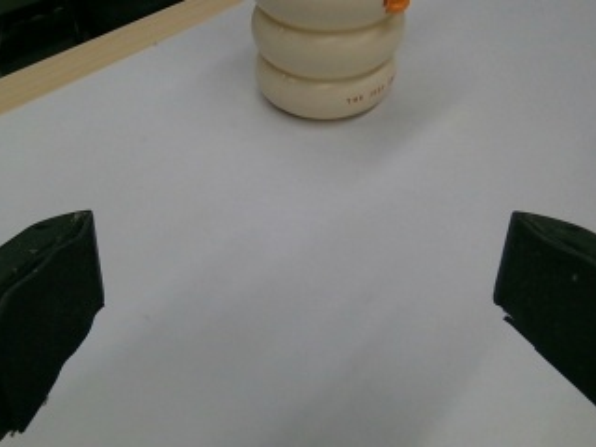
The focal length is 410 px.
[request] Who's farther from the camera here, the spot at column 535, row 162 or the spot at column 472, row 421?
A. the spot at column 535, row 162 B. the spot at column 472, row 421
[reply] A
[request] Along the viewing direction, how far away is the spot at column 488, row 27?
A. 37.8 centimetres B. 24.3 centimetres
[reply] A
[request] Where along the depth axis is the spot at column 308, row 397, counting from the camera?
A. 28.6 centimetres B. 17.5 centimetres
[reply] B
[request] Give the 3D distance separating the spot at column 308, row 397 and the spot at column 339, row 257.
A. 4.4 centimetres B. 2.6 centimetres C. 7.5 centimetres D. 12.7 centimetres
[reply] C
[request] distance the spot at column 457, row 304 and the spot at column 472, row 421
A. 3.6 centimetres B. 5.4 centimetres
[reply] B
